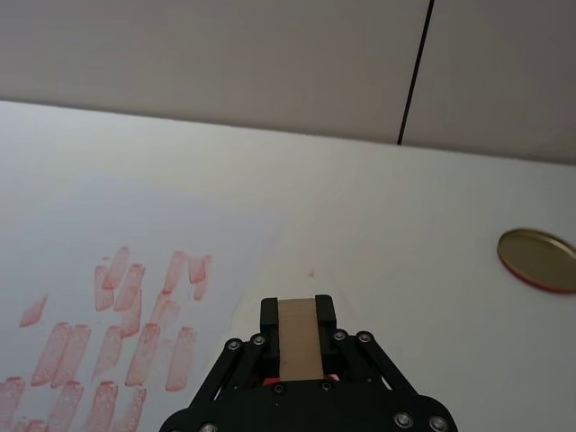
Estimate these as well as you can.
what depth is the surface at <564, 287> at It's roughly 27.0 cm from the lens.
Checking: how far is the surface at <423, 332> from my camera right now? I'd estimate 24.8 cm.
Quick one: the surface at <242, 285> nearer the lens than the surface at <346, 110>? yes
Estimate the camera's range to the surface at <566, 304>. I'd estimate 26.5 cm.
Guess how far the surface at <507, 273> is from the lens. Close to 28.7 cm.
What's the distance to the surface at <409, 292> from the camera position? About 27.3 cm from the camera.
